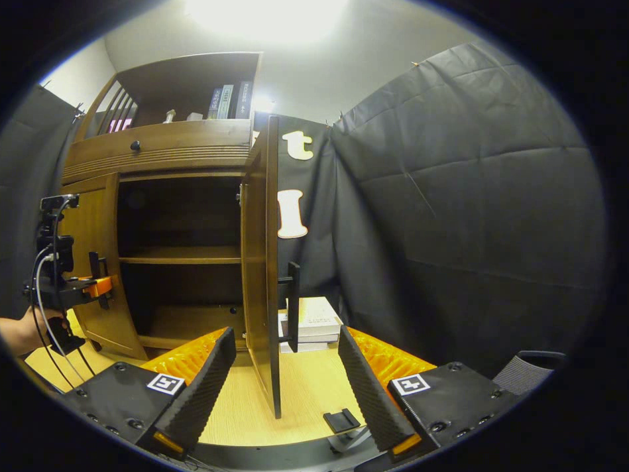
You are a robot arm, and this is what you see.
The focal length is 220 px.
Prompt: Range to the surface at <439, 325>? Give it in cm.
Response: 66.7 centimeters or so.

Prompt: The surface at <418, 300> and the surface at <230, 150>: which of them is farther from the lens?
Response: That would be the surface at <418, 300>.

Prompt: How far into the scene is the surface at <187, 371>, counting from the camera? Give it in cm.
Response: Around 7.1 centimeters.

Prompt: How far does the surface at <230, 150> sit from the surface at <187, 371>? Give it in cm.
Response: It's about 50.1 centimeters.

